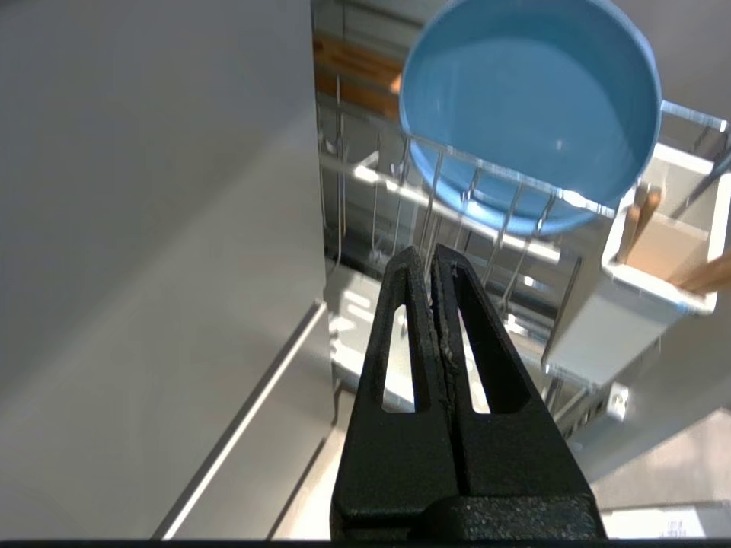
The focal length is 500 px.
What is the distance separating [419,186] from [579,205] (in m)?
0.156

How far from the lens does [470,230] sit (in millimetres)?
491

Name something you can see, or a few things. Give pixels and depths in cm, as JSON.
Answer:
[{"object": "plate", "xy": [529, 114], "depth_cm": 41.9}]

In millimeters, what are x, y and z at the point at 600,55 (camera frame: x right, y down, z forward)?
(176, -164, 364)

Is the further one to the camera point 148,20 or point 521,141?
point 521,141

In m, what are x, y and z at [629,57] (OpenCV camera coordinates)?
(0.189, -0.155, 0.346)

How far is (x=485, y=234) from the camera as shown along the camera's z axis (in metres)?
0.482

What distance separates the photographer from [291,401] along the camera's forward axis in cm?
51.3

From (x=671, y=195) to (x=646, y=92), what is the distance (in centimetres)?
10.6

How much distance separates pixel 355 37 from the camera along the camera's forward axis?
20.81 inches

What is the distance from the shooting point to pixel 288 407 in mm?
515

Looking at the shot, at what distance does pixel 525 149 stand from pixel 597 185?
0.069 metres

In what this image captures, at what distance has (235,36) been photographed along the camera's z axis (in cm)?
24.6

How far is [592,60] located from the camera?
1.216ft

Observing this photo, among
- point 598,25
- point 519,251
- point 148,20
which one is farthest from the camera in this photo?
point 519,251

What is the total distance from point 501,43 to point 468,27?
3.0cm

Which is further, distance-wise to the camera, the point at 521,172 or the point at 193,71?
the point at 521,172

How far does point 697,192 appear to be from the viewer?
0.391m
